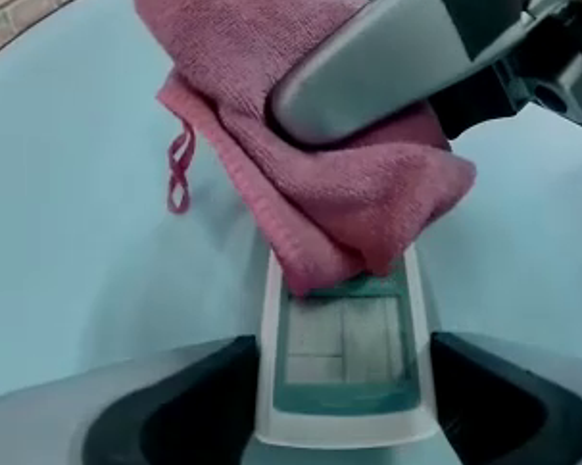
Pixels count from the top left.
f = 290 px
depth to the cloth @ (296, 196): 4.1 in
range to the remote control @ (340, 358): 2.7 in
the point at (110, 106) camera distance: 7.5 in
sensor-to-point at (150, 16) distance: 3.6 in
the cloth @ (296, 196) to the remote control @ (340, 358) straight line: 2.3 in
